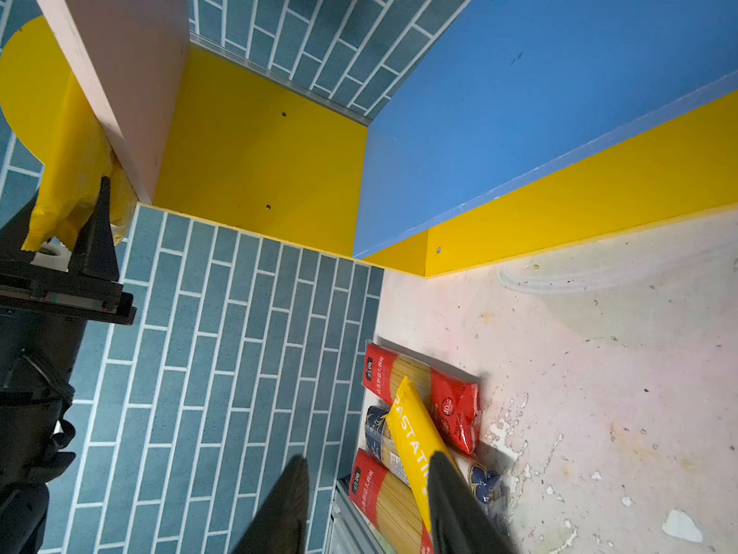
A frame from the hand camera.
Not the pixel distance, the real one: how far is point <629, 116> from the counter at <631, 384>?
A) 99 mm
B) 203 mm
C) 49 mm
B) 203 mm
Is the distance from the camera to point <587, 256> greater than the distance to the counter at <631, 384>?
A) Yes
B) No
A) Yes
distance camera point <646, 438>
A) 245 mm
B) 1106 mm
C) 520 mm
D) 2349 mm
A) 245 mm
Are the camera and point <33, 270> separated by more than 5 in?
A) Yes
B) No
A) Yes
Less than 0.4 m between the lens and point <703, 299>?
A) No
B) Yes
B) Yes
